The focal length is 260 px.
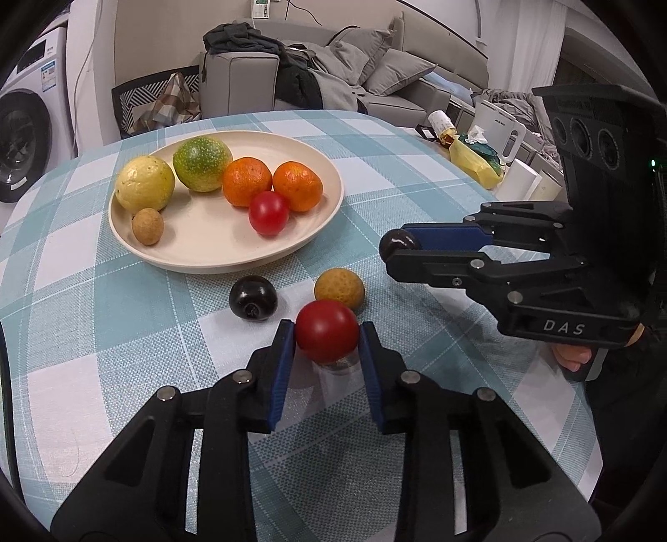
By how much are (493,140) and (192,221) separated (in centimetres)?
109.1

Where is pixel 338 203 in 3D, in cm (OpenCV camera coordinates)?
(1.0, -5.2, 22.4)

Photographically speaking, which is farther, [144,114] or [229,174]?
[144,114]

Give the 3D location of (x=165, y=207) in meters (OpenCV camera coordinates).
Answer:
(-0.168, -0.057, 0.227)

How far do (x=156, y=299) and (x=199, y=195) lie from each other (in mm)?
130

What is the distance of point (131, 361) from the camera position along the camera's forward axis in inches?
5.08

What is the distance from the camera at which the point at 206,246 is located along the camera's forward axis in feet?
0.68

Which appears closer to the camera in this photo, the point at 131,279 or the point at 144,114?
the point at 131,279

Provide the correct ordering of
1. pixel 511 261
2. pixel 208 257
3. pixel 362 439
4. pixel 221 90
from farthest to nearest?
pixel 221 90 → pixel 511 261 → pixel 208 257 → pixel 362 439

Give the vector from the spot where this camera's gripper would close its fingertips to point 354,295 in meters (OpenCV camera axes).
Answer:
(0.019, -0.012, 0.039)

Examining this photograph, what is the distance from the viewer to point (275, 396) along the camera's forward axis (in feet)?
0.25

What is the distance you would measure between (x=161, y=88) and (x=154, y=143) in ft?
5.29

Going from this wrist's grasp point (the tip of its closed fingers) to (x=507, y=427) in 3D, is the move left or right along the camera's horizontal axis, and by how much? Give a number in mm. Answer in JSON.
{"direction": "right", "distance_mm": 53}

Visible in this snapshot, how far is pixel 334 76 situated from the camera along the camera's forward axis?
1202 millimetres

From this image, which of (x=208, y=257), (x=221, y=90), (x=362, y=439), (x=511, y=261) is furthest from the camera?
(x=221, y=90)

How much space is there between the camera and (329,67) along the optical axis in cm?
119.4

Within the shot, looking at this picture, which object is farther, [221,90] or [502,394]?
[221,90]

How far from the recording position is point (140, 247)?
181 mm

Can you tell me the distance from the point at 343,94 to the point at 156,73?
1.34 metres

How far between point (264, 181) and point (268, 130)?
0.808 feet

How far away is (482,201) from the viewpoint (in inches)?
15.23

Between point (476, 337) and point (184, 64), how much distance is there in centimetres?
213.8

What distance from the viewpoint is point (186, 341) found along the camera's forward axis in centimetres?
15.2

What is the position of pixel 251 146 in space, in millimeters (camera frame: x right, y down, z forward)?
(-102, -157, 314)

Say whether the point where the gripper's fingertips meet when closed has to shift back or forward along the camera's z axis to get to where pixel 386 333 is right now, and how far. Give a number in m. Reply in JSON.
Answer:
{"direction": "forward", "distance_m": 0.055}

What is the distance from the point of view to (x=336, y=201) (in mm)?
230

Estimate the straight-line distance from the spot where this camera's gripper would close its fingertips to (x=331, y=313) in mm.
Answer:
13
